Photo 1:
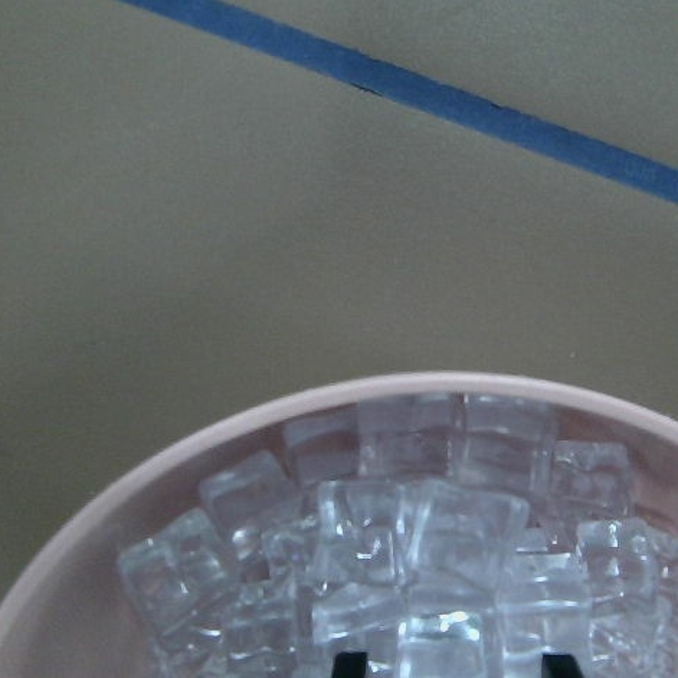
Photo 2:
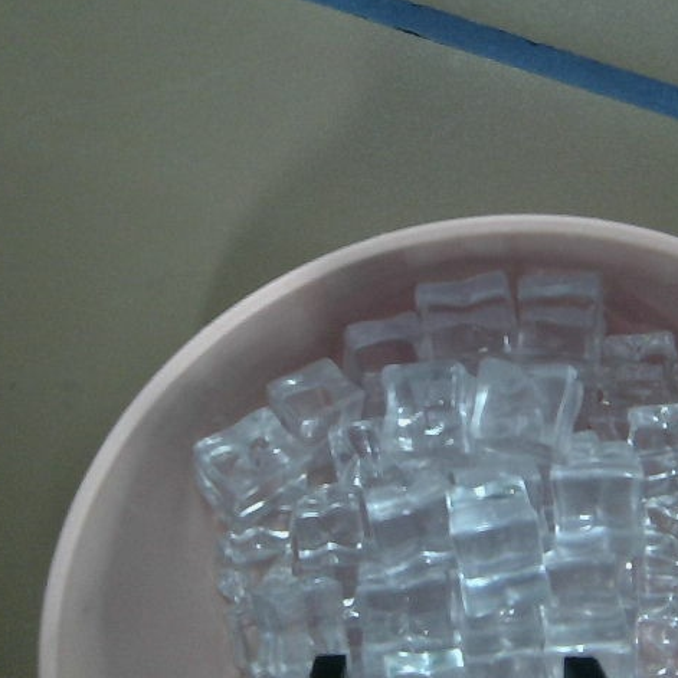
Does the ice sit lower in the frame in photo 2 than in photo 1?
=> no
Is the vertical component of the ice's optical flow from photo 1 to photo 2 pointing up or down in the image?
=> up
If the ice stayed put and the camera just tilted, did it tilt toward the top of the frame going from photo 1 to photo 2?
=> no
